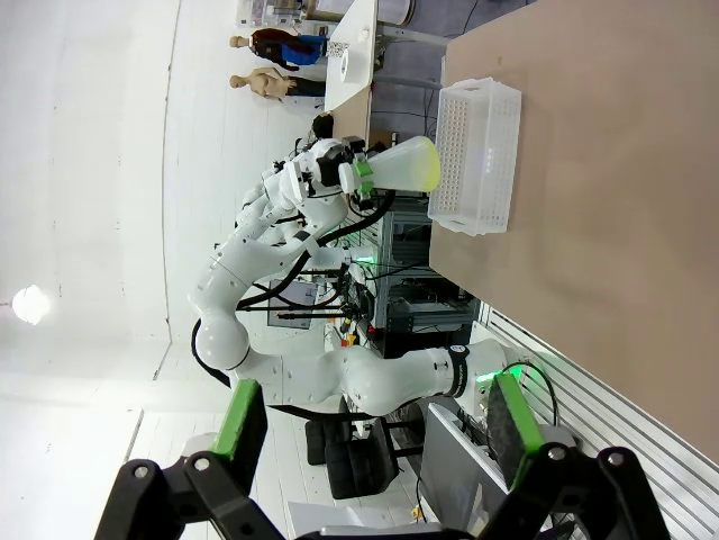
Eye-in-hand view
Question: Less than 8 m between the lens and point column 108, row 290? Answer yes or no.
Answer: Yes.

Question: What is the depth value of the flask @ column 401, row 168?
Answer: 0.69 m.

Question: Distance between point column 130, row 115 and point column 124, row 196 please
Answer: 0.97 m.

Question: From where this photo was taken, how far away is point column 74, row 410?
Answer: 3.00 m.

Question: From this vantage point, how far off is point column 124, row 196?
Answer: 4.19 m.

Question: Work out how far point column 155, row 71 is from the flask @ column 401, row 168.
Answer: 4.68 m.

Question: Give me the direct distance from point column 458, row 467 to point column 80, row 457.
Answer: 3.06 m.

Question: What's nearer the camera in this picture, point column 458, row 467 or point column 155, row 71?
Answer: Point column 458, row 467.

